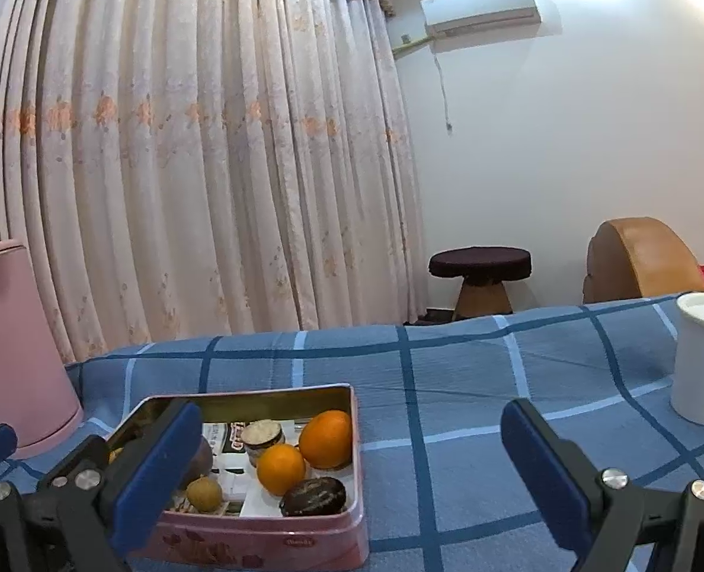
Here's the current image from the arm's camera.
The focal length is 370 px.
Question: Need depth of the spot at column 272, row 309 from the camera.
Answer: 143.8cm.

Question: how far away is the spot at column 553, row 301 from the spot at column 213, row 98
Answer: 233.6cm.

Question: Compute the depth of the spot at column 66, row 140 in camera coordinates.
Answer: 72.8cm.

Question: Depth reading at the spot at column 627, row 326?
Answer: 30.4cm.

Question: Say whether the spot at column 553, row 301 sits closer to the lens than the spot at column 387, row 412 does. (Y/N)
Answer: N.

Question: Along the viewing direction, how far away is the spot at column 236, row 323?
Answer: 134.0cm.

